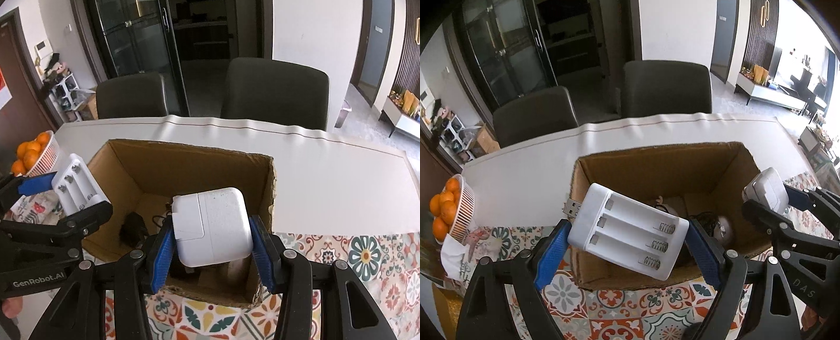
Could you work out the distance between the surface at (343, 62) and the surface at (203, 273)?
(1) 337.9 cm (2) 141.6 cm (3) 522.1 cm (4) 218.7 cm

(2) 141.6 cm

From the camera's point of view, is the surface at (219, 306) more than 30 cm away?
(1) Yes (2) No

(2) No

At what distance from the camera does the chairs seen at (274, 92) appear?
(1) 25.7 cm (2) 55.0 cm

(2) 55.0 cm

Distance to the surface at (343, 62) exceeds distance to the surface at (74, 218) by how much?
(1) 72.0 cm (2) 132.3 cm (3) 243.0 cm (4) 39.2 cm

(1) 72.0 cm

Please tell me the depth of the power adapter seen at (213, 228) as seen from the camera.
(1) 16.1 cm (2) 9.7 cm (3) 26.7 cm

(2) 9.7 cm

hey which is further back, the surface at (216, 298) or the surface at (216, 36)
(1) the surface at (216, 36) (2) the surface at (216, 298)

(1) the surface at (216, 36)

For this image, determine the depth of the surface at (203, 273).
(1) 7.2 cm (2) 13.2 cm (3) 3.9 cm (4) 24.5 cm

(4) 24.5 cm

